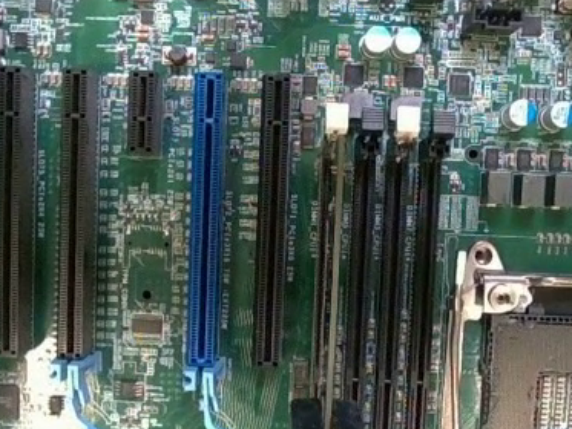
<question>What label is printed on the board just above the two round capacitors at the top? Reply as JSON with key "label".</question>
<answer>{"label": "AUX_PWR"}</answer>
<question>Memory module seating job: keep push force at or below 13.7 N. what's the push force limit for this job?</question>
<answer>13.7 N</answer>
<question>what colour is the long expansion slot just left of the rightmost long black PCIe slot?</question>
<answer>That slot is blue.</answer>
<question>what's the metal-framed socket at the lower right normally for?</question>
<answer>holding a CPU</answer>
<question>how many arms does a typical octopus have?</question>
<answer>eight</answer>
<question>Checking: how far is the silver processor socket @ (562, 386) from my camera right now? Reply in plain English.</question>
<answer>Close to 19.2 centimetres.</answer>
